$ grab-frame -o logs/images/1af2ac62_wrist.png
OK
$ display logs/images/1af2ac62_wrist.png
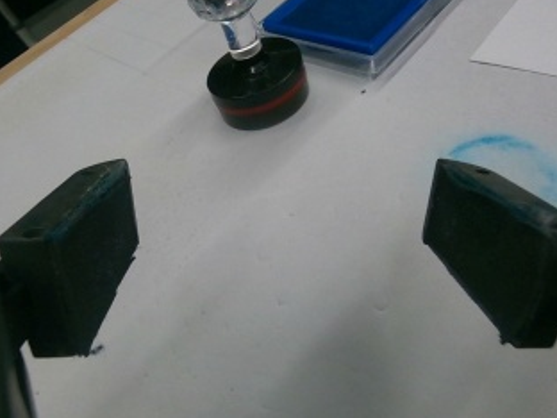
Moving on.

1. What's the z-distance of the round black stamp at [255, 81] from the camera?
Around 193 millimeters.
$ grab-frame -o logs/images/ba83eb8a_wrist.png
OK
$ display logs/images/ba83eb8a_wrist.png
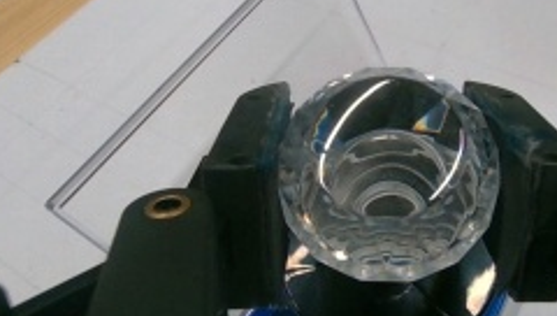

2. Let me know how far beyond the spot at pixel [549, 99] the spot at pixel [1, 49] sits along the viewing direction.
Depth difference is 128 millimeters.
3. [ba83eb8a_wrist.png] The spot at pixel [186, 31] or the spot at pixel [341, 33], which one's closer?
The spot at pixel [341, 33] is in front.
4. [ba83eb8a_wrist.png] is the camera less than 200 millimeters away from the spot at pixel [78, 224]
Yes.
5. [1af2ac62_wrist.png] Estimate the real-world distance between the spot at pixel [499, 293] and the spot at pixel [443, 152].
About 98 millimeters.
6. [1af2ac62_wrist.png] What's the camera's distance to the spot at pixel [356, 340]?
132 millimeters, roughly.
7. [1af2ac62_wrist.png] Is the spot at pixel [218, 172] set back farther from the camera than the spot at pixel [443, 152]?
Yes.
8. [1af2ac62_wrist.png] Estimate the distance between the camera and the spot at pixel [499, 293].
82 millimeters from the camera.
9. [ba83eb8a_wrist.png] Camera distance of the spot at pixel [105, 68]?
311 millimeters or so.
